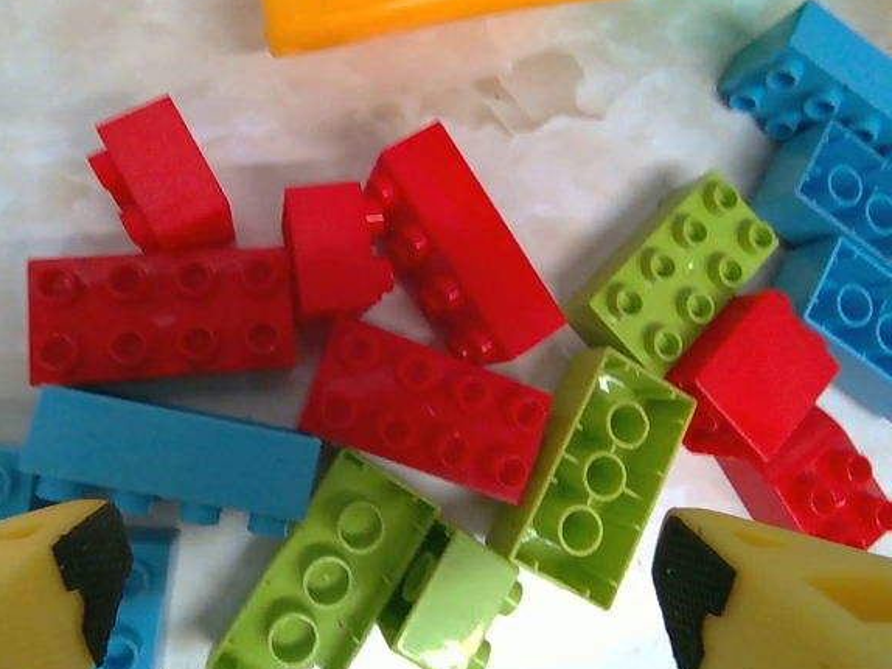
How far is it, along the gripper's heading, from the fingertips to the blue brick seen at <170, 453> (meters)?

In the gripper's forward direction, the gap from the tips to the blue brick seen at <170, 453> measures 0.040 meters.

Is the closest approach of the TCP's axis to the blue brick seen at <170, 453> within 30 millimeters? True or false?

False.

